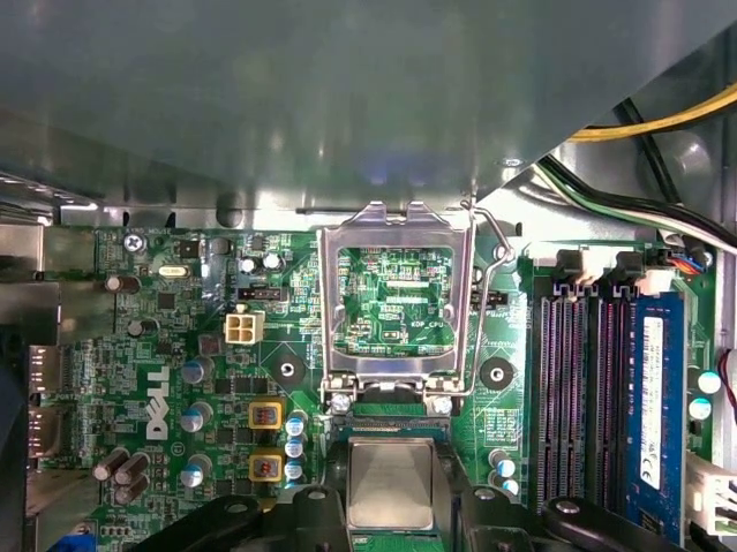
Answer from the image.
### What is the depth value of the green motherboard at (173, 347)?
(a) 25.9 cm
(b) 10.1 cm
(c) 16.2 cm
c

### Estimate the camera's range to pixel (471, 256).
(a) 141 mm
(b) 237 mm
a

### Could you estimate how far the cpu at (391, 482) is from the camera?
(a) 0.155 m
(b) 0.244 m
a

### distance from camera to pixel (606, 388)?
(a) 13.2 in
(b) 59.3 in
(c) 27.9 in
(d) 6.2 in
d

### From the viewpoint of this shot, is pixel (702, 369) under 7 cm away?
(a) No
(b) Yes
a

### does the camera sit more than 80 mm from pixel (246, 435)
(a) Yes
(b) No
a

